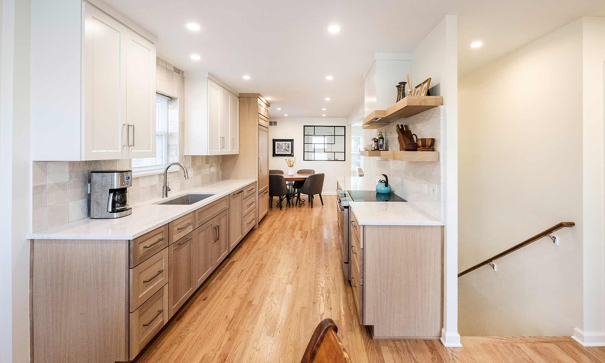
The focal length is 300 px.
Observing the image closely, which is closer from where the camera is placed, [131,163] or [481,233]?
[131,163]

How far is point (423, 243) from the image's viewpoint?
7.44 ft

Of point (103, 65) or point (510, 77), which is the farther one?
point (510, 77)

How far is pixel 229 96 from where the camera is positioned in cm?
492

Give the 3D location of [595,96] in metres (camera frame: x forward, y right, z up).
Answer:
(2.25, 2.23, 0.64)

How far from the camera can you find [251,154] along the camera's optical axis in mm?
5430

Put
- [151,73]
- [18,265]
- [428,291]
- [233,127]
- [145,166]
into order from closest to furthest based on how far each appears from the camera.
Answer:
[18,265] < [428,291] < [151,73] < [145,166] < [233,127]

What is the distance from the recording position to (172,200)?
3.38 metres

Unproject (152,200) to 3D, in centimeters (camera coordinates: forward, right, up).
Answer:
(325, -165, -20)

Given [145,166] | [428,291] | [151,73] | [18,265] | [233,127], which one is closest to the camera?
[18,265]

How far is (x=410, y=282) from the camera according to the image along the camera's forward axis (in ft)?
7.41

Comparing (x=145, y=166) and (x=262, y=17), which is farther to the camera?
(x=145, y=166)

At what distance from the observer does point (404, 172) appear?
132 inches

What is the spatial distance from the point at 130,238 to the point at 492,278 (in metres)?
3.76

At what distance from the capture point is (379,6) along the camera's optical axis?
7.25 feet

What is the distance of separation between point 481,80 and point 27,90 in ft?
14.6

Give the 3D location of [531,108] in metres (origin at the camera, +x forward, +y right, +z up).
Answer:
(2.86, 2.21, 0.71)

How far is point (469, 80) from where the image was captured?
156 inches

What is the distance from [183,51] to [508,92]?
3540mm

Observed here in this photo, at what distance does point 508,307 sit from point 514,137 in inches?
71.1

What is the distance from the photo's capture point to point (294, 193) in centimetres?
862

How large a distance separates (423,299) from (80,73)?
2890 mm

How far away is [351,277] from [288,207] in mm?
4932
